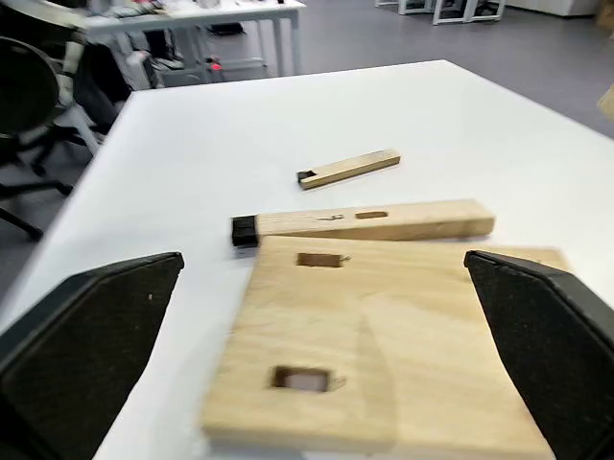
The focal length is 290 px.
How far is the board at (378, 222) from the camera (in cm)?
26.1
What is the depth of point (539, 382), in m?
0.065
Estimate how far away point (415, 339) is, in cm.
17.4
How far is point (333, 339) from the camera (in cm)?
17.3
